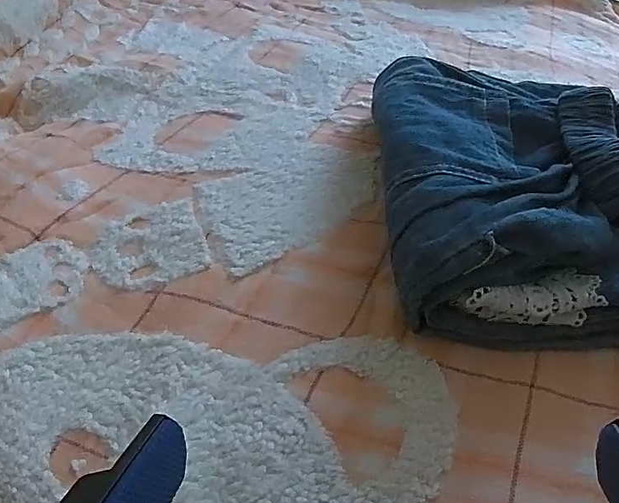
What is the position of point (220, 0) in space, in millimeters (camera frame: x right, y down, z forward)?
(-104, -269, 500)

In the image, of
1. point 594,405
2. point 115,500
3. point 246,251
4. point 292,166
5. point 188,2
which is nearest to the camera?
point 115,500

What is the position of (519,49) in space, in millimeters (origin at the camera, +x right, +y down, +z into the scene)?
(203, -207, 453)

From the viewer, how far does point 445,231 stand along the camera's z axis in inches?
7.30

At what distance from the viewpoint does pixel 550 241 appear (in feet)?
0.585

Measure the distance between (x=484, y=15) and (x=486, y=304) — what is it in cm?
46.1

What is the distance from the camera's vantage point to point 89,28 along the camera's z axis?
437 mm

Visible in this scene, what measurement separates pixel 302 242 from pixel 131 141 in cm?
14.5

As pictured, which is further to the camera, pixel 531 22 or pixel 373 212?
pixel 531 22

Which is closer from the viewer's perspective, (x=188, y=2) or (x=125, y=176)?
(x=125, y=176)

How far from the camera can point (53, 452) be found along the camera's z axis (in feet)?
0.524

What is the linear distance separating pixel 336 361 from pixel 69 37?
0.409m

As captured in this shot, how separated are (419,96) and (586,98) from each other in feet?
0.318

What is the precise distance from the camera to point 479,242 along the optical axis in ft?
0.577

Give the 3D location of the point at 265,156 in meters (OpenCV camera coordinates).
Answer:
(-0.027, -0.056, 0.299)

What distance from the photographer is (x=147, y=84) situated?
35.8 centimetres

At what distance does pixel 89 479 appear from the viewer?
0.085 metres

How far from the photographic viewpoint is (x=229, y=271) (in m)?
0.227

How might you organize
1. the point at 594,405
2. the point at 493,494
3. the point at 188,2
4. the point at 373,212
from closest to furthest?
1. the point at 493,494
2. the point at 594,405
3. the point at 373,212
4. the point at 188,2

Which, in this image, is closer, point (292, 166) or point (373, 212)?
point (373, 212)

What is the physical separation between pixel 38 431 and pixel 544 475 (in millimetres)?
187

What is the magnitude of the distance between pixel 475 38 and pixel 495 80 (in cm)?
18.9

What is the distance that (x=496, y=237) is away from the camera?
6.94 inches
